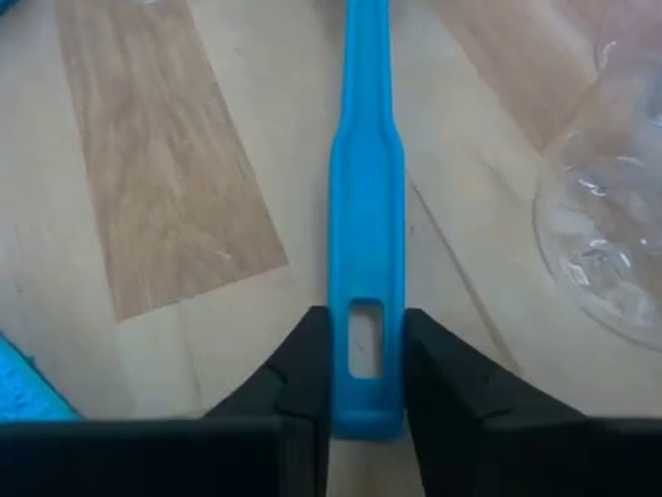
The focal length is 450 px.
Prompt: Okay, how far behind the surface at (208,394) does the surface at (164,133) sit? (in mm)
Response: 24mm

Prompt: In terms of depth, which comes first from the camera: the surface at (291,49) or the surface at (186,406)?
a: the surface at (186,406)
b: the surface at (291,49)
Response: a

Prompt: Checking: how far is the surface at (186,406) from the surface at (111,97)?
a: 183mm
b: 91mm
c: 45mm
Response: b

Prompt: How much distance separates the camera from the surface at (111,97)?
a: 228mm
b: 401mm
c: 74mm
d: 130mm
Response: d

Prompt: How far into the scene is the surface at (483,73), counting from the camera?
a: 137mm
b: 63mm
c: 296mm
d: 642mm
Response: a

